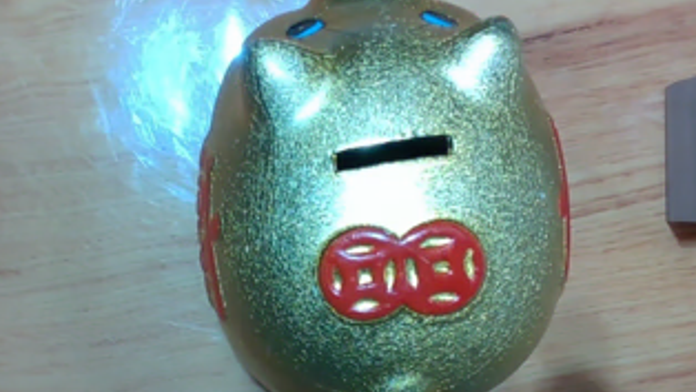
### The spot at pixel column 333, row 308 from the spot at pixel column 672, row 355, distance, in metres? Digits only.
0.195

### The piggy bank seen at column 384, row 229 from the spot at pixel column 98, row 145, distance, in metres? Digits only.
0.167

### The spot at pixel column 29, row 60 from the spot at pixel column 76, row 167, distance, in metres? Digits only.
0.049

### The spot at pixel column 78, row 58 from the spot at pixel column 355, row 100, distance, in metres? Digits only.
0.160

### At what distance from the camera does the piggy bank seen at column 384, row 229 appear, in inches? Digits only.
12.0

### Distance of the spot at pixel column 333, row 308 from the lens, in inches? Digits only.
12.2

